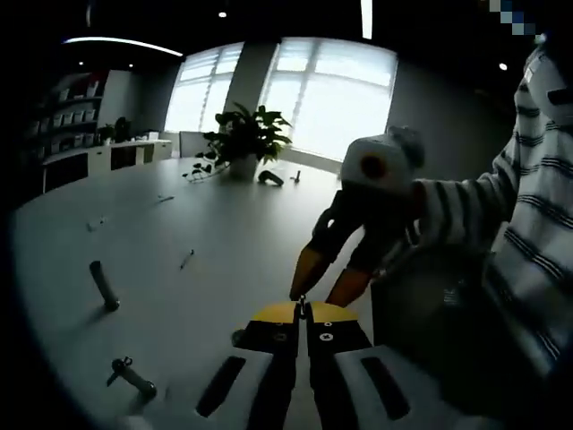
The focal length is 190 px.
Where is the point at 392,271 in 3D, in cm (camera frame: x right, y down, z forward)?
(16.9, 9.5, 31.0)

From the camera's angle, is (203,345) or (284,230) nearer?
(203,345)

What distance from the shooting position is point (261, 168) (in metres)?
1.216

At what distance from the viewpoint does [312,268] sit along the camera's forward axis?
6.18 inches

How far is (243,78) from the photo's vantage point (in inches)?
88.53

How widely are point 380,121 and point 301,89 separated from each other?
1.148m

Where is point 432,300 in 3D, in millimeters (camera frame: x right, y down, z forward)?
(201, 122, 217)

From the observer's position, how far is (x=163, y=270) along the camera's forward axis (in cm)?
23.3

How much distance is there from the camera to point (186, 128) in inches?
114.66

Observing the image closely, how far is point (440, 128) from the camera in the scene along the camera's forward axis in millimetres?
1759

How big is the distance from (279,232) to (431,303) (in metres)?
0.354

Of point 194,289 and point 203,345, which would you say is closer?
point 203,345

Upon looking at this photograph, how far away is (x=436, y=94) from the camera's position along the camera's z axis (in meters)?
1.614

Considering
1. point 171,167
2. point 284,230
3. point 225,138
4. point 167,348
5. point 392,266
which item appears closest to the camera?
point 167,348

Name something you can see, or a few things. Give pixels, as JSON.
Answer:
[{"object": "cotter pin", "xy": [303, 305]}]

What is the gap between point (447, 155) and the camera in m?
1.832

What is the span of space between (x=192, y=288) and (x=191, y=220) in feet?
0.710

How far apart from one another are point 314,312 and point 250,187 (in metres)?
0.699
